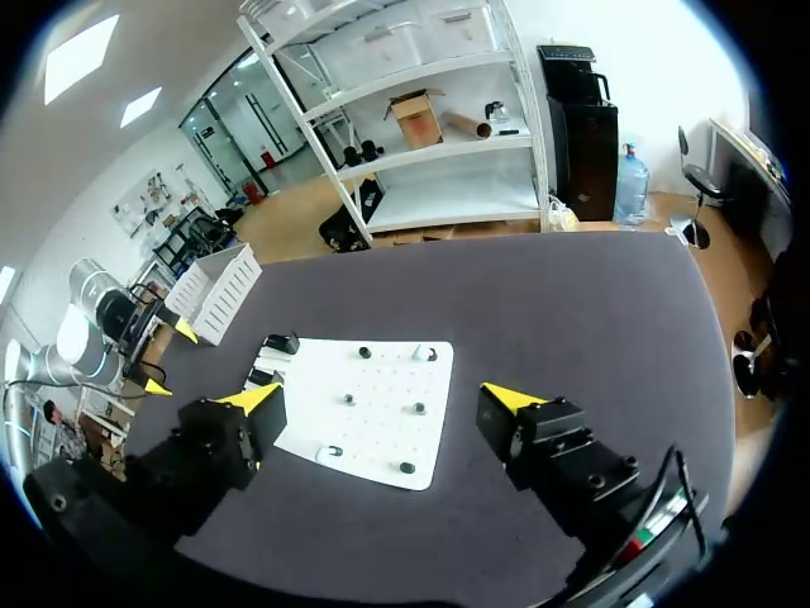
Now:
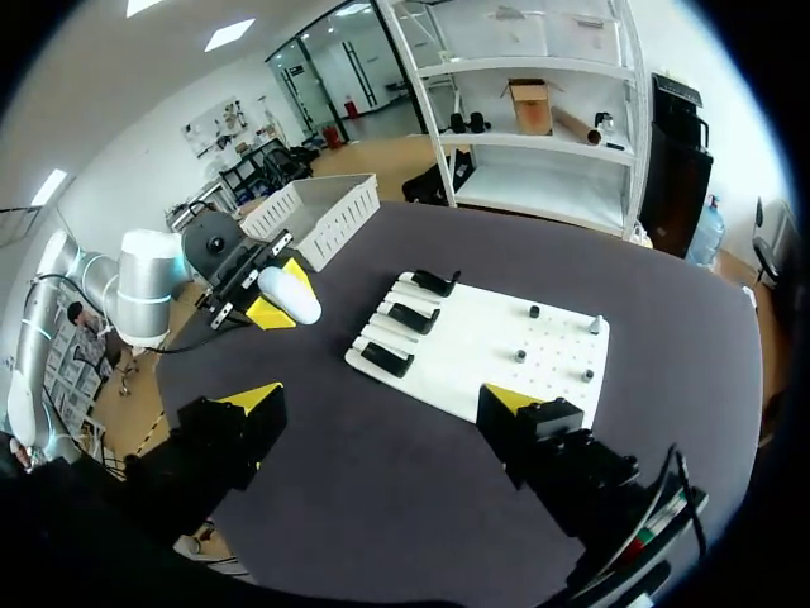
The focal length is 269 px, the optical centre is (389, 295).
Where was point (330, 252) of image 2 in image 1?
[223, 326]
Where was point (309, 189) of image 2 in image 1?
[211, 264]
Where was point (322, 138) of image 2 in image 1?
[243, 196]
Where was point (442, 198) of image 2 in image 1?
[355, 232]
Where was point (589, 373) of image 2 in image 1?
[418, 405]
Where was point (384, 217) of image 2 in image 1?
[264, 282]
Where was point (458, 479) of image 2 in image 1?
[319, 514]
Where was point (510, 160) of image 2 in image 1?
[415, 176]
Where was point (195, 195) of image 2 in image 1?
[134, 277]
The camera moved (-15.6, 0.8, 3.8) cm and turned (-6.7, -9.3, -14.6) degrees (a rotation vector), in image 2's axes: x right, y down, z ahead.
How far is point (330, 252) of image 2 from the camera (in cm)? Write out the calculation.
Same point in image 1: (223, 326)
Lens distortion: too large to triangulate
Estimated depth ≈ 49.5 cm
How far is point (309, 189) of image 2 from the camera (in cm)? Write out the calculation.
Same point in image 1: (211, 264)
Lens distortion: too large to triangulate
Estimated depth ≈ 68.7 cm
